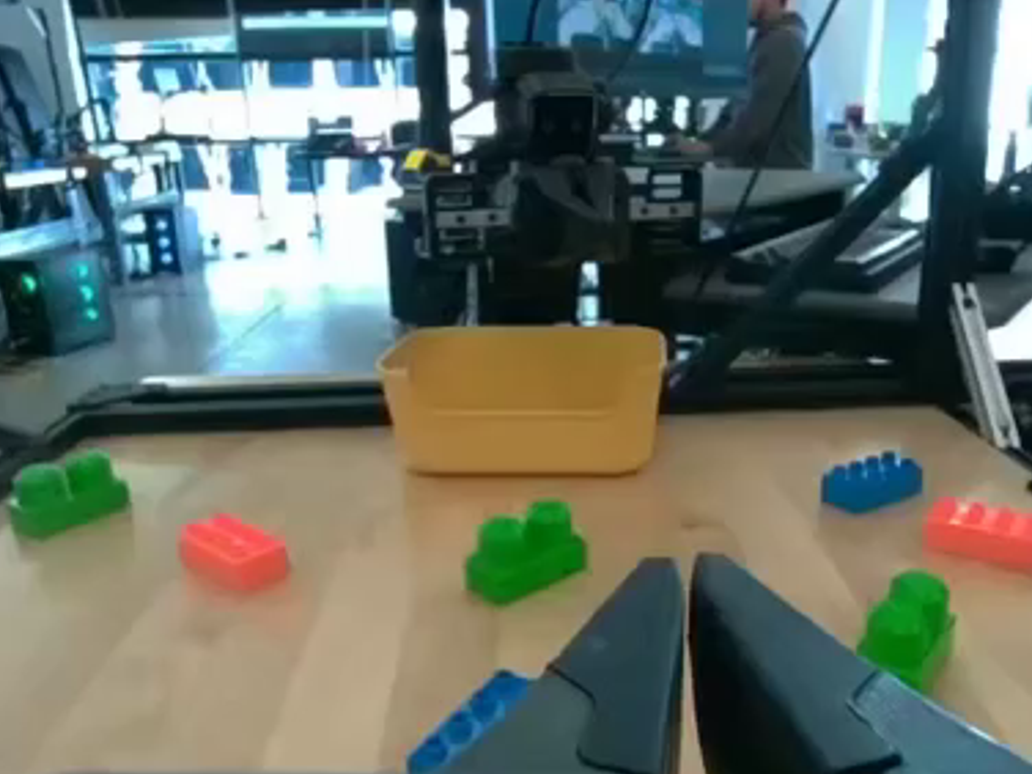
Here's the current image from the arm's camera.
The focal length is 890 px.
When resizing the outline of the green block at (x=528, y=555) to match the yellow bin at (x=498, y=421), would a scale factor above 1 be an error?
no

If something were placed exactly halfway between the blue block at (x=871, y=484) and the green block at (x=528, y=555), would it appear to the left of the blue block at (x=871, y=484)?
yes

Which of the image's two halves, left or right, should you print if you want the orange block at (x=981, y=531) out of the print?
left

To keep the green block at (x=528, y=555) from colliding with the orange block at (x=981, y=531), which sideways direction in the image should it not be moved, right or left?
right

